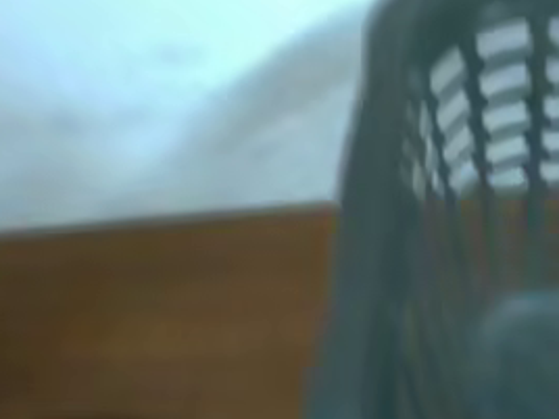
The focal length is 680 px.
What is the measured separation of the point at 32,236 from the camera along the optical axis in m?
0.676

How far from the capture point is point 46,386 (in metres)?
0.551

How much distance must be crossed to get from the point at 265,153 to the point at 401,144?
337 millimetres

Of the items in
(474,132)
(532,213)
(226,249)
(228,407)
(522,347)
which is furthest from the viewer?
(226,249)

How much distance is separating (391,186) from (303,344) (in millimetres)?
306

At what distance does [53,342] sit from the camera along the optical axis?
1.904 feet

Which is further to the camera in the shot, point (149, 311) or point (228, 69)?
point (149, 311)

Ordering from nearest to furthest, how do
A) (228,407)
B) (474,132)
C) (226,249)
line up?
(474,132), (228,407), (226,249)

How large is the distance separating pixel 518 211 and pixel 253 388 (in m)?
0.233

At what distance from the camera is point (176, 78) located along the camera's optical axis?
535 millimetres

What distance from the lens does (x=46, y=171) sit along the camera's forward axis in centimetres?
62.4

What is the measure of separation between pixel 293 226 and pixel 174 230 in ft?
0.377

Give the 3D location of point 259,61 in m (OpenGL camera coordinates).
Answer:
(-0.014, 0.108, -0.516)

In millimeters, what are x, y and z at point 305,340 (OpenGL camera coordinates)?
(20, -103, -525)

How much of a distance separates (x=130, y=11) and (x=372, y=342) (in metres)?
0.372

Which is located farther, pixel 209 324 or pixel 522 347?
pixel 209 324

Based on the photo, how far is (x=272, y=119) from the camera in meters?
0.558

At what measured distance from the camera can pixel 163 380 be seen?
53.0 cm

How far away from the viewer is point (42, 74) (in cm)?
54.2

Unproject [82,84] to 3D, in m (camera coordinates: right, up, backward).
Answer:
(-0.155, 0.097, -0.547)

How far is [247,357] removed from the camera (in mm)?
526

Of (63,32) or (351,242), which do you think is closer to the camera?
(351,242)

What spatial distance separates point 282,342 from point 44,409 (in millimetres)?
200
